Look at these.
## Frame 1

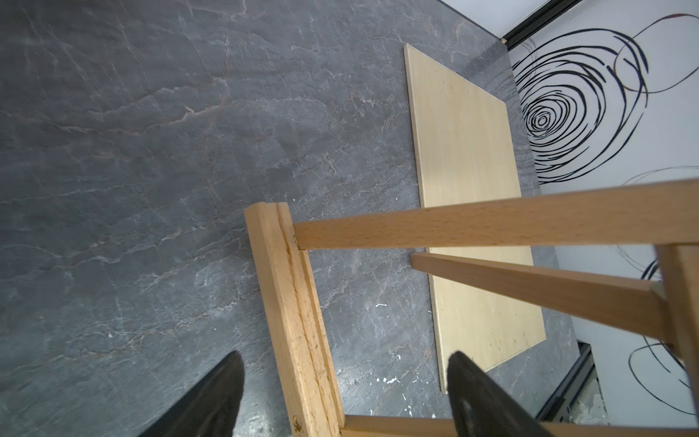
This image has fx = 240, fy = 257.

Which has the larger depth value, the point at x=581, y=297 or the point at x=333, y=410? point at x=333, y=410
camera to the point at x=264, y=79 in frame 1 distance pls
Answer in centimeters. 23.7
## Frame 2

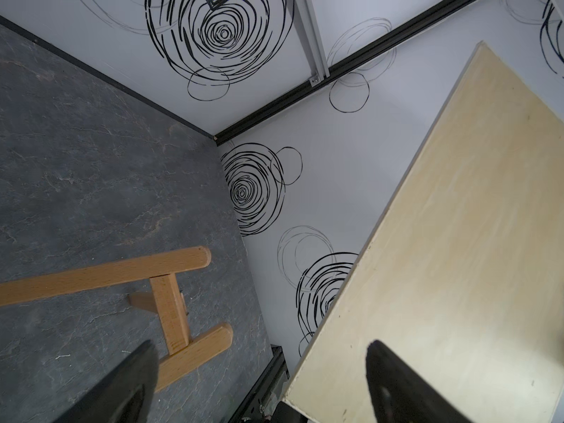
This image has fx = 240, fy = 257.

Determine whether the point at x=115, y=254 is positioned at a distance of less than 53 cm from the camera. yes
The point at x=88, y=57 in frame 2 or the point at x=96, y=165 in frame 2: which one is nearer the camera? point at x=96, y=165 in frame 2
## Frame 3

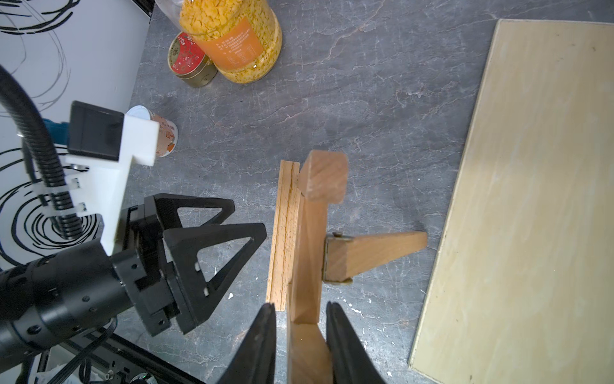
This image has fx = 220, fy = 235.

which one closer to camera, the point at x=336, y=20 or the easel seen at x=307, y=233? easel seen at x=307, y=233
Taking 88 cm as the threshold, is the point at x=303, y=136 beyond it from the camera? no
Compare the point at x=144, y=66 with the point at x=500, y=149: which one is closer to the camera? point at x=500, y=149
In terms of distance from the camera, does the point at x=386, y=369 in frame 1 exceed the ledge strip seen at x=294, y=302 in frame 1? yes
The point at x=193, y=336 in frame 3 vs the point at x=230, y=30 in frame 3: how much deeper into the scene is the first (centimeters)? 6.8
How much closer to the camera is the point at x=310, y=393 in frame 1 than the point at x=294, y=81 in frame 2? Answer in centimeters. 60.2
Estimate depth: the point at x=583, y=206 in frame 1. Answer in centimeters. 9.7
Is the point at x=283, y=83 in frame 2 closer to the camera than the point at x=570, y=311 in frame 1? no
